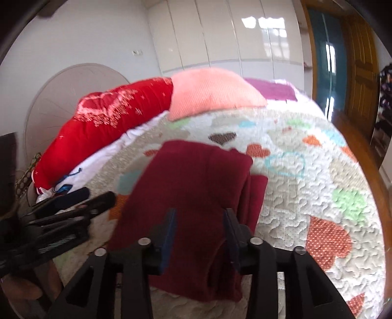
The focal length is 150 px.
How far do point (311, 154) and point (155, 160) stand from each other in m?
0.372

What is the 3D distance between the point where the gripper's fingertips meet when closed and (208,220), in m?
0.076

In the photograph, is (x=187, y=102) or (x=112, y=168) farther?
(x=187, y=102)

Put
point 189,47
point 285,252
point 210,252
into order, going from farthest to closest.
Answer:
point 189,47 → point 210,252 → point 285,252

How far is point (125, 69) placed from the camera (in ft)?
4.352

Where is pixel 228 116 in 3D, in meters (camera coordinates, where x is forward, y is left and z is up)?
(0.503, -0.119, 0.192)

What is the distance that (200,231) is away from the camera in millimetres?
183

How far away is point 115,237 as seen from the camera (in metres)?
0.187

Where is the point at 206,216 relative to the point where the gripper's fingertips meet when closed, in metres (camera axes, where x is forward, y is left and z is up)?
(0.072, -0.015, -0.028)

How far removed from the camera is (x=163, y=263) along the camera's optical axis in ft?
0.218

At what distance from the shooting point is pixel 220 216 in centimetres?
19.7

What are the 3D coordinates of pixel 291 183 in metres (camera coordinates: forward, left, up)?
(0.249, -0.188, -0.027)

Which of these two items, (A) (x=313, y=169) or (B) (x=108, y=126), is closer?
(A) (x=313, y=169)

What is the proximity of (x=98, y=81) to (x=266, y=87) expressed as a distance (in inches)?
56.37

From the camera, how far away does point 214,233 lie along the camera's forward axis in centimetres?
17.9

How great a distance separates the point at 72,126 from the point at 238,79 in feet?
2.363

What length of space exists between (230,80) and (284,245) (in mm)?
597

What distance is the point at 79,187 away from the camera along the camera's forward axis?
0.374m

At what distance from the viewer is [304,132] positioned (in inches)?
14.13

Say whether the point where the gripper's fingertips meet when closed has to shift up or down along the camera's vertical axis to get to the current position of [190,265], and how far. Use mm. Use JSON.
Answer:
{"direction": "down", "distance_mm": 76}

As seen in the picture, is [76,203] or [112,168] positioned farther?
[112,168]

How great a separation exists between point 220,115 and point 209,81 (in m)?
0.159

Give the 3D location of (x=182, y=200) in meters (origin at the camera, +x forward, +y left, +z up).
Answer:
(0.227, 0.021, -0.047)

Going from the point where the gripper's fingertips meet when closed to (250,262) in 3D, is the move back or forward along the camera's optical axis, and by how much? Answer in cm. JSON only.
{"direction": "back", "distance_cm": 6.5}

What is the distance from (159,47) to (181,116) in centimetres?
200.8

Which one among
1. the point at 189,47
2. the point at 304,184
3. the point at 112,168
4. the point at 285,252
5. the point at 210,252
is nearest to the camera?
the point at 285,252

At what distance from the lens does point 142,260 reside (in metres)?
0.061
